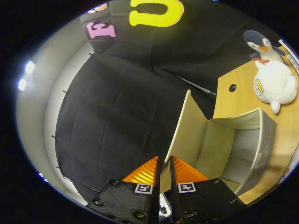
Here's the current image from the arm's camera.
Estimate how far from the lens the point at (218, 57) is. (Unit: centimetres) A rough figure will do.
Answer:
45 cm.
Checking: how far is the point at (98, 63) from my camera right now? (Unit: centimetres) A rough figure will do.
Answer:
99 cm.
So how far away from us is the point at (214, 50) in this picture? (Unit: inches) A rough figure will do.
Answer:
16 in.
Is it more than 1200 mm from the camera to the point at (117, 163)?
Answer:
No.
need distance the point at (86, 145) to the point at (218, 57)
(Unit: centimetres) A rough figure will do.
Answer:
137 cm.
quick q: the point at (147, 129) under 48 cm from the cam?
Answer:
No.
